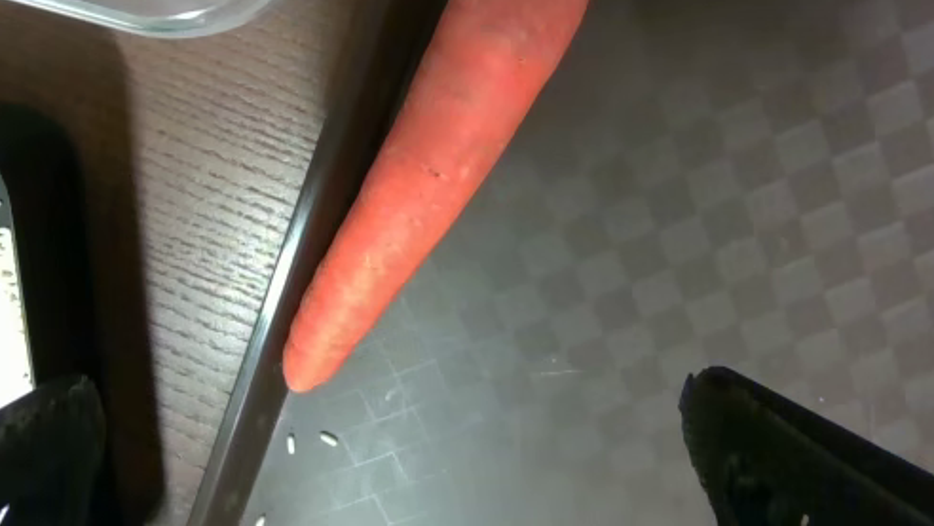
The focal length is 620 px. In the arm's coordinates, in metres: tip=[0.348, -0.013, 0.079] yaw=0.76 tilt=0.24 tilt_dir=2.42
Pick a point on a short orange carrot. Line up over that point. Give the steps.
Short orange carrot: pixel (517, 4)
Spot straight below the gripper: (396, 263)
Error right in the picture ~ 0.026 m
Error up in the picture ~ 0.064 m
Picture right, in the arm's axes = (cos(yaw), sin(yaw)) = (cos(0.76), sin(0.76)) = (0.725, 0.689)
Picture up, in the arm's axes = (-sin(yaw), cos(yaw)) = (-0.689, 0.725)
Move = error right * picture right + error up * picture up = 0.026 * (0.725, 0.689) + 0.064 * (-0.689, 0.725) = (-0.025, 0.064) m
New position = tip + move = (0.348, -0.013) + (-0.025, 0.064) = (0.323, 0.051) m
Distance to move = sqrt((-0.025)**2 + 0.064**2) = 0.069 m
Lined up before moving (within 0.02 m)? 0.069 >= 0.02, so no
